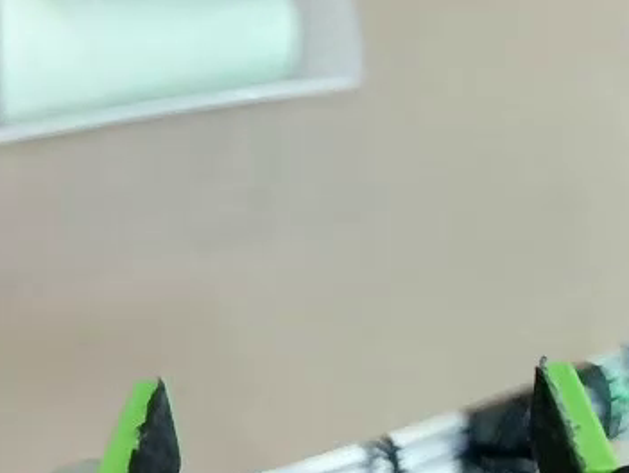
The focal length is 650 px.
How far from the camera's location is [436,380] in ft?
1.600

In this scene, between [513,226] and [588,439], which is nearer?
[588,439]

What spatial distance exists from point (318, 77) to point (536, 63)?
0.669 feet

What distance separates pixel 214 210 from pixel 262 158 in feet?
0.152

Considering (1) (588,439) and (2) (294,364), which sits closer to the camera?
(1) (588,439)

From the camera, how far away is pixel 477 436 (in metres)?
0.684

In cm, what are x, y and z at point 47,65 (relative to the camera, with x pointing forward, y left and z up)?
(28.1, 12.7, 7.9)

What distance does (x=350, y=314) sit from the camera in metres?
0.452

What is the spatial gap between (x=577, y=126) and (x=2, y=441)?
0.506m

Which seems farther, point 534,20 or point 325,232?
point 534,20

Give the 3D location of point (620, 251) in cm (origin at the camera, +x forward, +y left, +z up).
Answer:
(56.3, -28.7, -1.8)

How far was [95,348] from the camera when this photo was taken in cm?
38.3

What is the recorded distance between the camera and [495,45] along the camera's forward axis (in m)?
0.484

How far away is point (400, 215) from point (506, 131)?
117mm

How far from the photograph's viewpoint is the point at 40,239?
1.196ft

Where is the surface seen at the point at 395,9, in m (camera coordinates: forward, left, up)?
(0.446, -0.058, 0.163)

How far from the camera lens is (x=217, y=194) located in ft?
1.334

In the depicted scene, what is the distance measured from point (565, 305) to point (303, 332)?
24.7 centimetres

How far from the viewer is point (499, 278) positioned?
0.504m

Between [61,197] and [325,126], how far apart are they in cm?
17.9

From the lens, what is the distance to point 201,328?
0.410 m

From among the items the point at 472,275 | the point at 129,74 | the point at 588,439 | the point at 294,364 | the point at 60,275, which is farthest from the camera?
the point at 472,275

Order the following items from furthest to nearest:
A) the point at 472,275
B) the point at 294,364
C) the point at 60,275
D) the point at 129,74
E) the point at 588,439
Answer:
1. the point at 472,275
2. the point at 294,364
3. the point at 60,275
4. the point at 129,74
5. the point at 588,439
